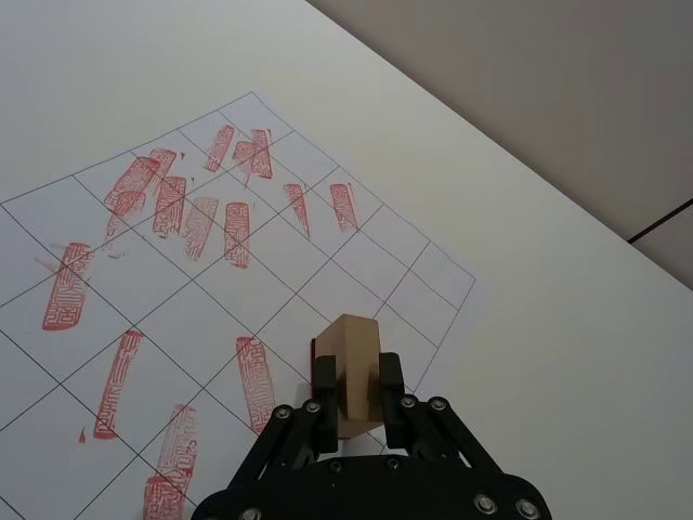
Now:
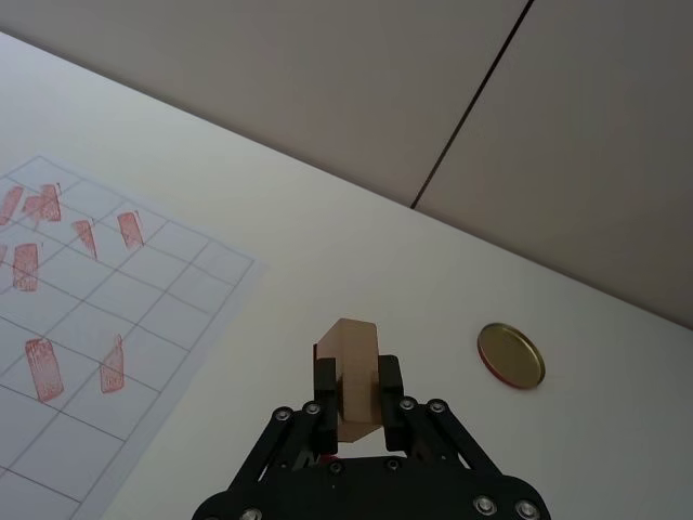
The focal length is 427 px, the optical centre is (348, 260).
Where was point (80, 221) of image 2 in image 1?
[292, 184]
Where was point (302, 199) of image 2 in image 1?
[521, 208]
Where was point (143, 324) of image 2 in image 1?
hidden
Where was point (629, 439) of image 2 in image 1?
out of view
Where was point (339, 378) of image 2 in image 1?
on the gripper
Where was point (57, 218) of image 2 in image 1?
[268, 175]
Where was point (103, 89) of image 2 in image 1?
[311, 22]
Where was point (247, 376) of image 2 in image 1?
hidden
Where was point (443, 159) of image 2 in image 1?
out of view
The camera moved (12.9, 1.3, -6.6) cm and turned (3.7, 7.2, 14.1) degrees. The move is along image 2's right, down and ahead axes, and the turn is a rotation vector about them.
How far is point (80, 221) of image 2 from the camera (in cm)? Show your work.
Same point in image 1: (292, 184)
Lens distortion: small
With the camera's turn undone = (292, 184) rotated by (-3.7, -7.2, -14.1) degrees = (223, 233)
Disparity in x = 223 - 80 = 143 px
Pixels from centre = 223 - 348 = -125 px
Depth = (focal length * move right - pixels from centre * move ahead) / disparity = (427 * 12.9 - (-125) * (-6.6)) / 143 = (5508.3 - 825) / 143 = 4683.3 / 143 = 32.8 cm
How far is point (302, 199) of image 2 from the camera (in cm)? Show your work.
Same point in image 1: (521, 208)
Lens distortion: small
With the camera's turn undone = (521, 208) rotated by (-3.7, -7.2, -14.1) degrees = (447, 205)
Disparity in x = 447 - 302 = 145 px
Pixels from centre = 447 - 348 = 99 px
Depth = (focal length * move right - pixels from centre * move ahead) / disparity = (427 * 12.9 - 99 * (-6.6)) / 145 = (5508.3 - (-653.4)) / 145 = 6161.7 / 145 = 42.5 cm
